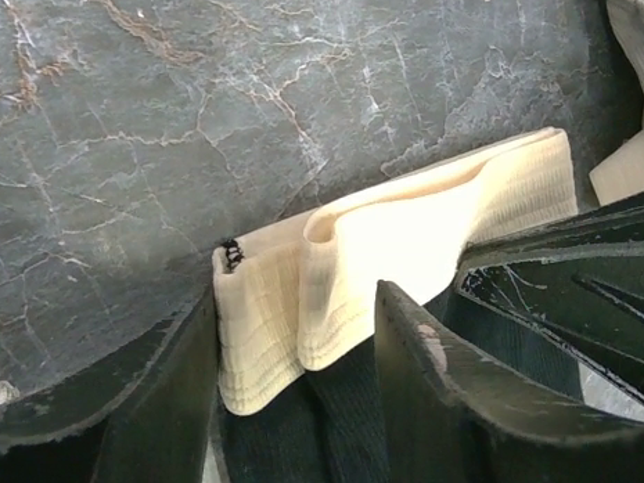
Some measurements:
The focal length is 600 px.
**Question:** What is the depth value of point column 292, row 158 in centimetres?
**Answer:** 16.4

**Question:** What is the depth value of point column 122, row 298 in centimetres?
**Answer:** 14.0

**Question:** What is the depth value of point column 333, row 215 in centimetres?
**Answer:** 15.8

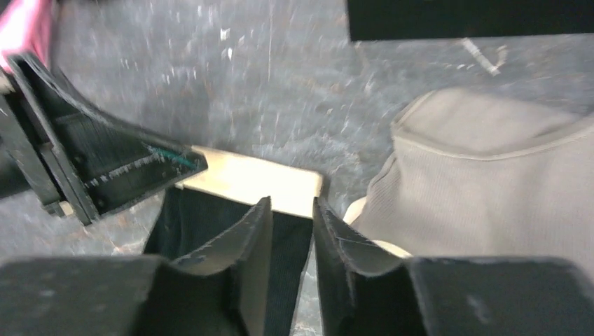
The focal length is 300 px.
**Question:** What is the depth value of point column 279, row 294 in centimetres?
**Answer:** 24.2

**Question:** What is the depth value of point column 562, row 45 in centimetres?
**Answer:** 23.6

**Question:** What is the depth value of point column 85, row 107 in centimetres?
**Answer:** 17.1

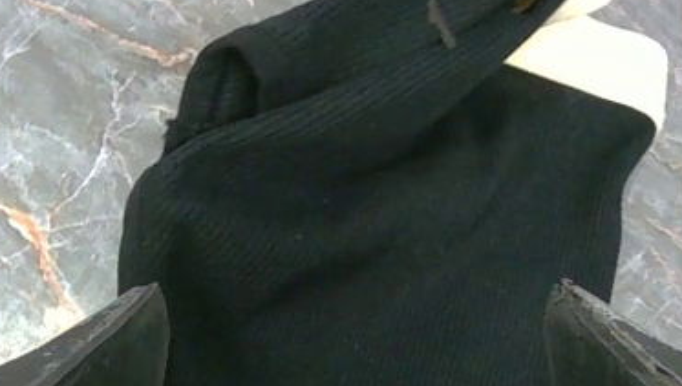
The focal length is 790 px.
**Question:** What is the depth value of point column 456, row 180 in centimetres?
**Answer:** 22.3

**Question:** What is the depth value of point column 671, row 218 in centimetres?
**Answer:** 25.1

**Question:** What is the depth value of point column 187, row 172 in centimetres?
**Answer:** 18.2

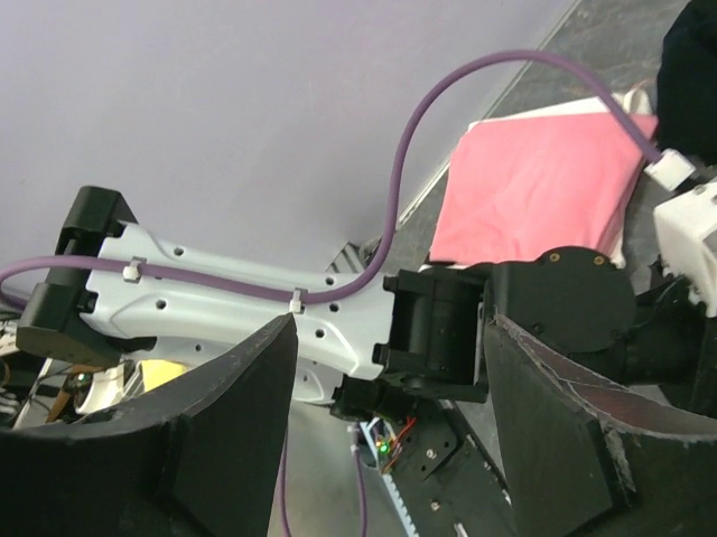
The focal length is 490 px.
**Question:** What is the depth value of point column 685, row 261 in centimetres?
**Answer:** 26.5

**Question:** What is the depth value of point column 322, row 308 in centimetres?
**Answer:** 30.0

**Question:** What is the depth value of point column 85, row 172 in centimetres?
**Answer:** 63.9

